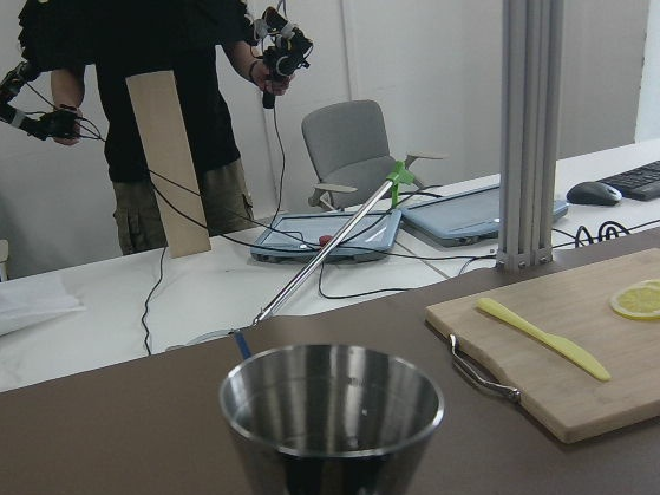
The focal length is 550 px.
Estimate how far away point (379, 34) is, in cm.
248.1
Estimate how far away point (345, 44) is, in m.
2.46
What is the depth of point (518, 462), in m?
0.43
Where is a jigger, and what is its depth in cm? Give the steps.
Pixel: (320, 481)
Edge pixels: (240, 456), (420, 456)
Size in pixels = 420 - 240 = 180 px
True size: about 7.0 cm
Depth = focal length * true size / size in pixels = 550 * 7.0 / 180 = 21.4 cm
